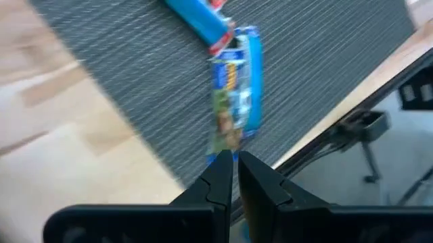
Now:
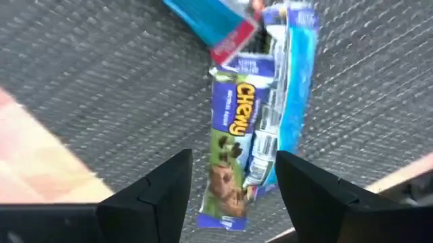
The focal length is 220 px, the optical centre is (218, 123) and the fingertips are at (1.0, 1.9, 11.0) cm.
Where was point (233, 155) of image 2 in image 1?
[227, 105]
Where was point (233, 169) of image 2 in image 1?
[229, 114]
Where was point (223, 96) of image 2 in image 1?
[218, 70]
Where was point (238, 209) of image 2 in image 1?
[234, 146]
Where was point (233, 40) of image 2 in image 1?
[221, 42]
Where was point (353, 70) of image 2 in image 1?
[281, 62]
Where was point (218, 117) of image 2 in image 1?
[216, 82]
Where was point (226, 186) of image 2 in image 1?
[226, 126]
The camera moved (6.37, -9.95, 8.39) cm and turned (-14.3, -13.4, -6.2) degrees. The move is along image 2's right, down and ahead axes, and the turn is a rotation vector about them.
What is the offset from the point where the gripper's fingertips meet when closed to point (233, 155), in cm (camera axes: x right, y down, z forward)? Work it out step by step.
Same point in image 1: (227, 105)
Lens distortion: small
Corrected for the turn = (227, 105) rotated by (14.3, 13.4, 6.2) degrees = (287, 49)
Disparity in y = 49 - 155 = -106 px
Pixels from centre = 49 - 123 = -74 px
Depth = (focal length * move down - pixels from centre * move ahead) / disparity = (220 * (-9.95) - (-74) * 8.39) / (-106) = (-2189 - (-620.86)) / (-106) = -1568.14 / (-106) = 14.8 cm
Right of the camera = (x - centre x) * depth / focal length = (233 - 218) * 14.8 / 220 = 1.0 cm
Down from the camera = (y - centre y) * depth / focal length = (155 - 123) * 14.8 / 220 = 2.2 cm
From the fingertips = (right, down, depth) - fingertips = (1.0, 2.2, 14.8) - (1.0, 1.9, 11.0) = (0.0, 0.3, 3.8) cm
Between the fingers? no
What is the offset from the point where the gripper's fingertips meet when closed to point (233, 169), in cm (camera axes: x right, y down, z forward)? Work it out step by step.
Same point in image 1: (229, 114)
Lens distortion: small
Corrected for the turn = (229, 114) rotated by (14.3, 13.4, 6.2) degrees = (288, 60)
Disparity in y = 60 - 169 = -109 px
Pixels from centre = 60 - 123 = -63 px
Depth = (focal length * move down - pixels from centre * move ahead) / disparity = (220 * (-9.95) - (-63) * 8.39) / (-109) = (-2189 - (-528.57)) / (-109) = -1660.43 / (-109) = 15.2 cm
Right of the camera = (x - centre x) * depth / focal length = (233 - 218) * 15.2 / 220 = 1.0 cm
Down from the camera = (y - centre y) * depth / focal length = (169 - 123) * 15.2 / 220 = 3.2 cm
From the fingertips = (right, down, depth) - fingertips = (1.0, 3.2, 15.2) - (1.0, 1.9, 11.0) = (0.0, 1.3, 4.2) cm
Between the fingers? no
